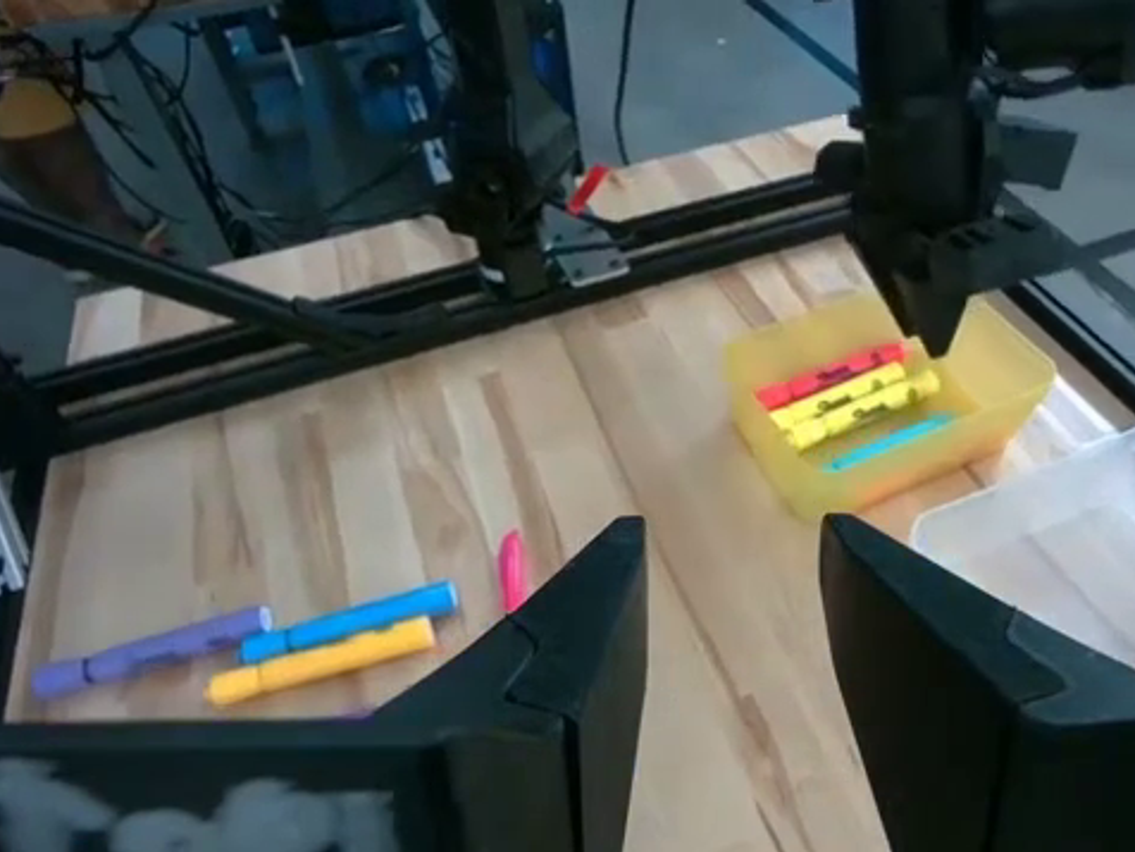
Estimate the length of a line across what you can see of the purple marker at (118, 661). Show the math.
Actual size: about 13.3 cm
Edges: (35, 685), (269, 620)
Size in the image = sqrt((269 - 35)^2 + (685 - 620)^2) = 243 px
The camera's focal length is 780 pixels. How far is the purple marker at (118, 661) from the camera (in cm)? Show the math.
Distance from the camera = focal length * actual size / size in the image = 780 * 13.3 / 243 = 42.7 cm
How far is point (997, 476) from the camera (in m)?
0.52
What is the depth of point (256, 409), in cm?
57.5
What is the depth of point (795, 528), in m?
0.49
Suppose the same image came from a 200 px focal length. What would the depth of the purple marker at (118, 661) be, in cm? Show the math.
Distance from the camera = focal length * actual size / size in the image = 200 * 13.3 / 243 = 10.9 cm
